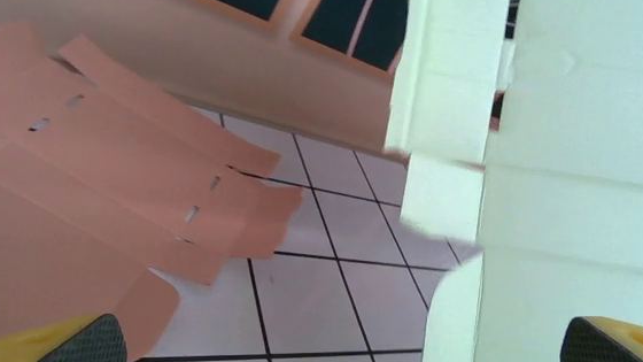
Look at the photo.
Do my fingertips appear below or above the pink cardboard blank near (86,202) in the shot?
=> below
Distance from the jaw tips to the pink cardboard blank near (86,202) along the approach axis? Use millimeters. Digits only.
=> 233
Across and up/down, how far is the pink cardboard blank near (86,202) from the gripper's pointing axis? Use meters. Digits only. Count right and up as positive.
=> [-0.197, -0.105]
